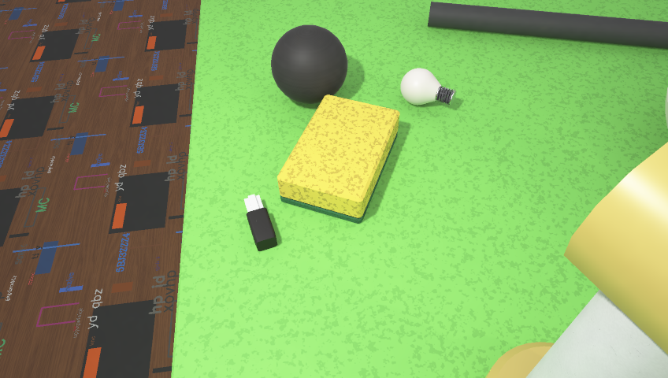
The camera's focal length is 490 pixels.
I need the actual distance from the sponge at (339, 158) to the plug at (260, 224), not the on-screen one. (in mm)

~75 mm

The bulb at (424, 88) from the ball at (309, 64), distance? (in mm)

~101 mm

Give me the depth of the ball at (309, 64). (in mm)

~391 mm

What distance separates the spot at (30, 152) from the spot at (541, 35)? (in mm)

~1349 mm

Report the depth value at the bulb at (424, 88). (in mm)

~415 mm

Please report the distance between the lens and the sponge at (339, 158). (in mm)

~358 mm

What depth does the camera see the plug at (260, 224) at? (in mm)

~341 mm

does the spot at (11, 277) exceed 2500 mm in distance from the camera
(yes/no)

no

